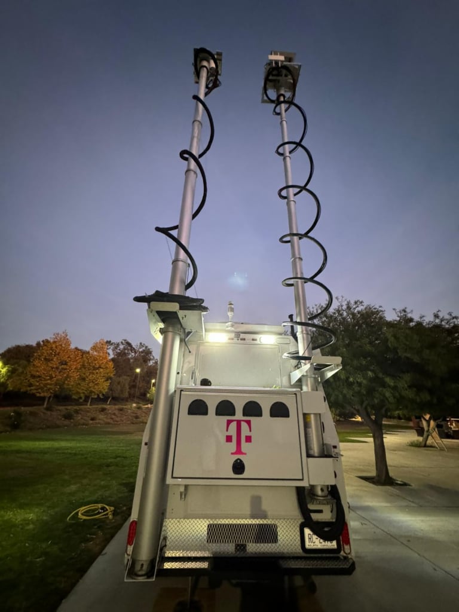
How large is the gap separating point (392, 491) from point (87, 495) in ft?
28.5

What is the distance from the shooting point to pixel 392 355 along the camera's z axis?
28.9ft

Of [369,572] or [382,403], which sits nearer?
[369,572]

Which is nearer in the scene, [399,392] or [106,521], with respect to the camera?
[106,521]

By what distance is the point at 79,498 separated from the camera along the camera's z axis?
23.3 ft

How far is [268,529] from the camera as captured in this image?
313 centimetres

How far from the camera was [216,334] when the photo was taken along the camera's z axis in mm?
4742

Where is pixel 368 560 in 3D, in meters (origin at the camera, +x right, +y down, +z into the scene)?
(2.13, 3.90, 4.40)

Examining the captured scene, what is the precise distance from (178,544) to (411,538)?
191 inches

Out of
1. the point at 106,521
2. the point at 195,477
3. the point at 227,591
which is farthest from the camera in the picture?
the point at 106,521

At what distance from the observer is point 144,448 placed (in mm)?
3164

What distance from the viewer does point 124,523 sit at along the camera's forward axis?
5.77 metres

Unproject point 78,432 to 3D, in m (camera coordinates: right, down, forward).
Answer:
(-11.63, 9.74, 22.17)

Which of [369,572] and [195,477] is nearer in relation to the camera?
[195,477]

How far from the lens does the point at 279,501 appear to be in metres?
3.22

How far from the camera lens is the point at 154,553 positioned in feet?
8.77

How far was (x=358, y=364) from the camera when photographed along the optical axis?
8.63 metres

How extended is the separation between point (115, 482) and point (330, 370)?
8.29 metres

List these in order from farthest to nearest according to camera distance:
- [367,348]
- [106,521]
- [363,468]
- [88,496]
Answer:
[363,468] > [367,348] > [88,496] > [106,521]

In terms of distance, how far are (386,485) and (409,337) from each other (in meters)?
5.11

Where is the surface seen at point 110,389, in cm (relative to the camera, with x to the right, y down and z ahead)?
(-1867, 1305, 4506)

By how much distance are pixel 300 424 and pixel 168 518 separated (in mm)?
1732

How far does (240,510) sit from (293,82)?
7.82 m
